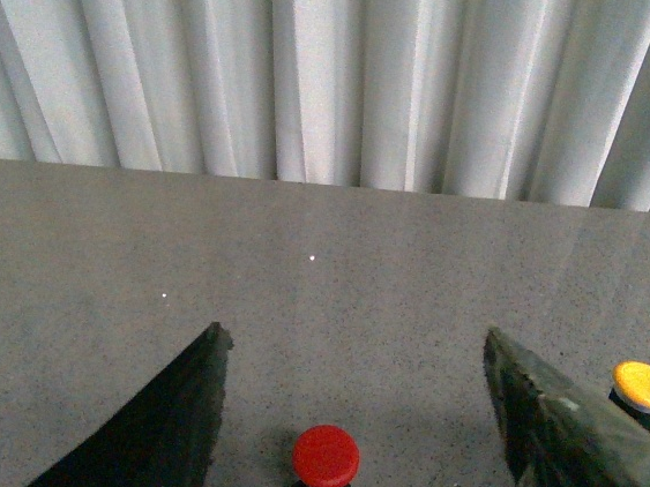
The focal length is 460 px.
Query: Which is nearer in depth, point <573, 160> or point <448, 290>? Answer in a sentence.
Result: I'd say point <448, 290>.
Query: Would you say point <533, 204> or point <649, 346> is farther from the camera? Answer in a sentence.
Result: I think point <533, 204>.
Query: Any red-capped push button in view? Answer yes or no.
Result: yes
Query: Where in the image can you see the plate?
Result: I'd need a view that shows the plate, and this one doesn't.
